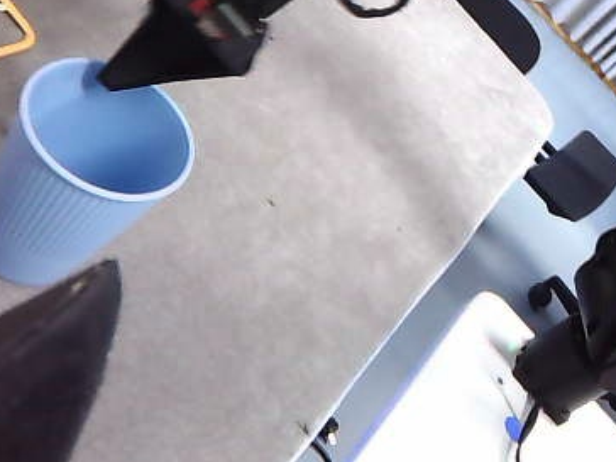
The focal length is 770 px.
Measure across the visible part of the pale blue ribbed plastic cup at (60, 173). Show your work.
Real size ≈ 7.4 cm
Opposite edges: (0, 151), (151, 207)
Size in pixels = √((151 - 0)² + (207 - 151)²) = 161 px
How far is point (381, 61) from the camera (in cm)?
78.9
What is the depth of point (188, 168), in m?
0.370
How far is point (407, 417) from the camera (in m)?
0.524
